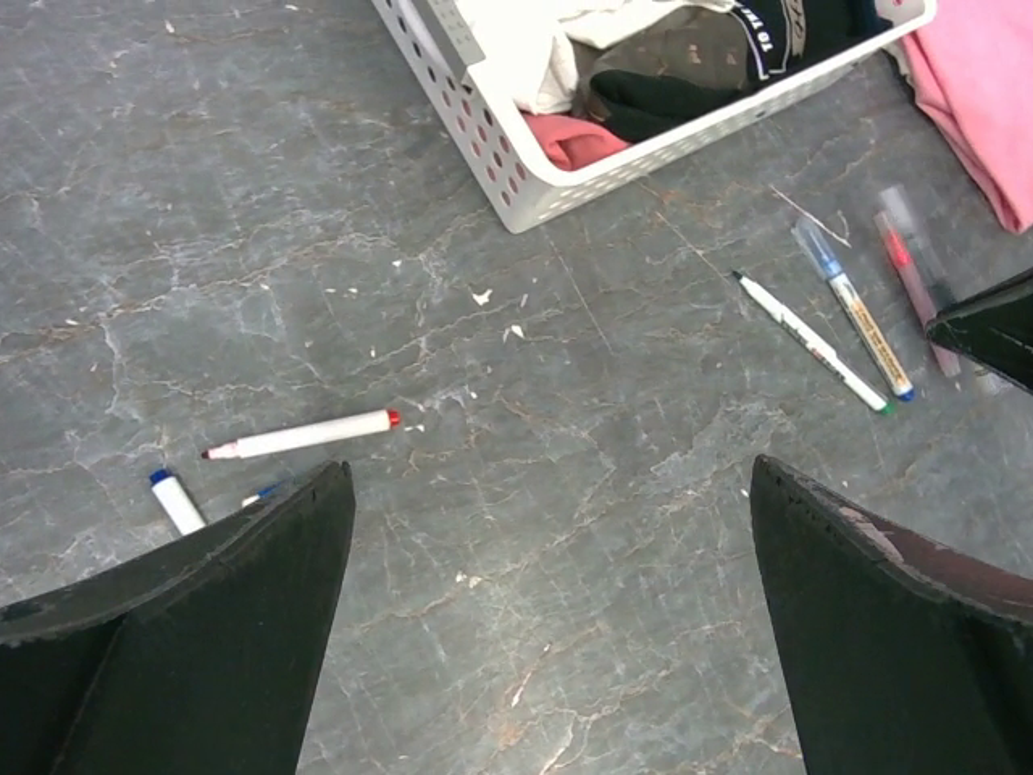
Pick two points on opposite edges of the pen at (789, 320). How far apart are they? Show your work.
Actual size ≈ 13.2 cm
Opposite edges: (735, 271), (889, 412)
Size in pixels = √((889 − 735)² + (412 − 271)²) = 209 px
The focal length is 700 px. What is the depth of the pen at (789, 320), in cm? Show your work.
Depth = focal length × actual size / size in pixels = 700 × 13.2 / 209 = 44.2 cm
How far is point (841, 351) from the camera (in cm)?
44.1
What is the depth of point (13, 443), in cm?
28.3
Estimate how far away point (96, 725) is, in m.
0.07
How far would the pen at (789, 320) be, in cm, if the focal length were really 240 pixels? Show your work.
Depth = focal length × actual size / size in pixels = 240 × 13.2 / 209 = 15.2 cm
